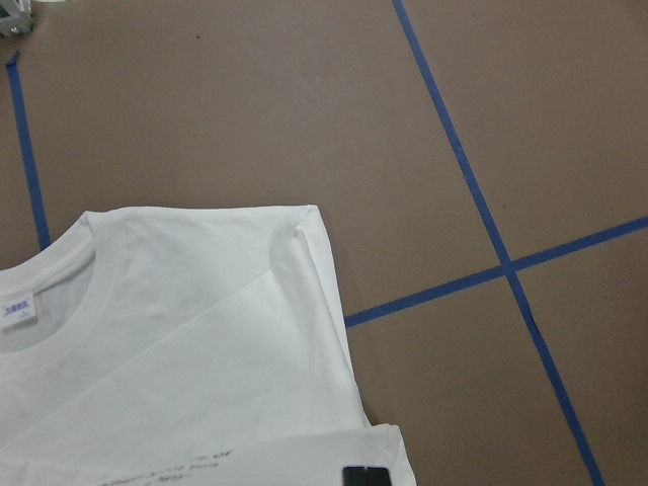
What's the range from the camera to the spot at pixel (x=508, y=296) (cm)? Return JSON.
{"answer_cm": 42.6}
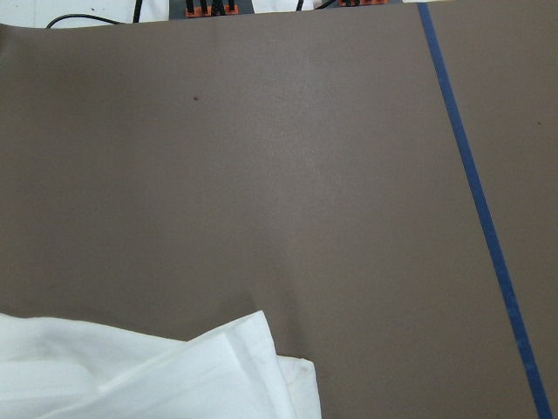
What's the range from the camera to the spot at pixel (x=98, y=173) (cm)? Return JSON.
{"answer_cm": 30.6}
